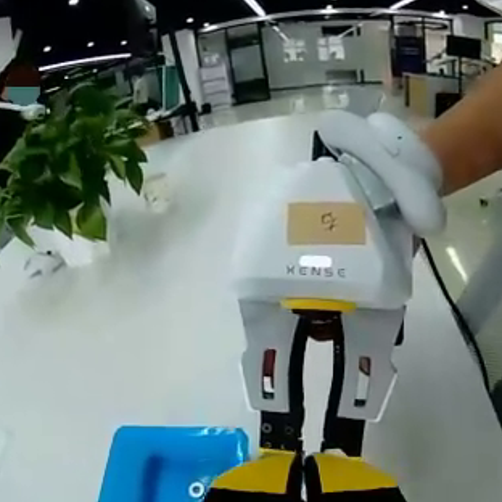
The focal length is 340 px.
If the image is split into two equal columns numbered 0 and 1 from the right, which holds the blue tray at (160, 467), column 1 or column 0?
column 1
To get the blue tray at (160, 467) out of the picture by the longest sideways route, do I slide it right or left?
right
